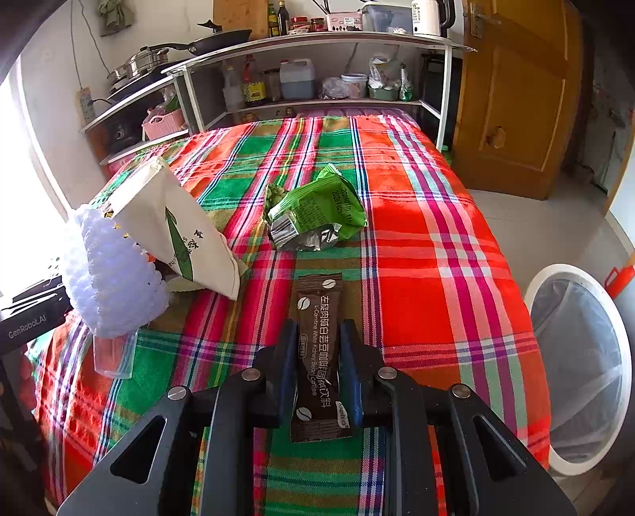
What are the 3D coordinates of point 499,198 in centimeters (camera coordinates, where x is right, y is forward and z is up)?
(98.6, 100.3, 37.1)

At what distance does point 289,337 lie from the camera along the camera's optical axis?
10.2 centimetres

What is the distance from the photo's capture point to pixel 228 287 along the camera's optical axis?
0.435 ft

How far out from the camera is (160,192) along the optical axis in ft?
0.321

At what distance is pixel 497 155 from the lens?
0.868 metres

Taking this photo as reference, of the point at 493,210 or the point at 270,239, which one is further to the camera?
the point at 493,210

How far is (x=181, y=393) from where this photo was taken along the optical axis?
0.064 meters

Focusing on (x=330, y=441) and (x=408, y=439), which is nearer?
(x=408, y=439)

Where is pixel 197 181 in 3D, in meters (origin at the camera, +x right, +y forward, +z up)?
(-0.139, 0.251, 0.100)

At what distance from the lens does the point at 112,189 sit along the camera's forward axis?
0.310 metres

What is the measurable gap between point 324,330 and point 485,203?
126.3cm

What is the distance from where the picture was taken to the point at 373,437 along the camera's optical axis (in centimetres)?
8.8

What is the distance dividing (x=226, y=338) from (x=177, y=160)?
1.064 ft

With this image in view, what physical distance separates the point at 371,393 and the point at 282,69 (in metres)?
1.245

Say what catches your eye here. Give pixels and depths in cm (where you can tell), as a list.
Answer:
- liner (583,364)
- brown coffee sachet (320,314): 11.9 cm
- green snack bag (317,210): 15.0 cm
- wooden door (516,91)
- foam net (114,278)

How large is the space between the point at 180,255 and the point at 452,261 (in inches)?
6.46

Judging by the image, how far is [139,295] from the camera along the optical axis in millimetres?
95
